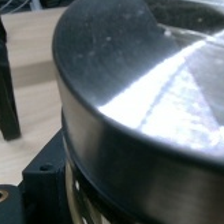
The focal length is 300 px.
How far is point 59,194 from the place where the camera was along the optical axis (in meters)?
0.08

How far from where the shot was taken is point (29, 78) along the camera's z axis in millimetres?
328

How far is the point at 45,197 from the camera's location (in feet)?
0.27

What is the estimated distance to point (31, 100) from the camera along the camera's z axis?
301mm

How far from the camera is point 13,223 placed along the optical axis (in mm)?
68

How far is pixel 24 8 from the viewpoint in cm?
195.9
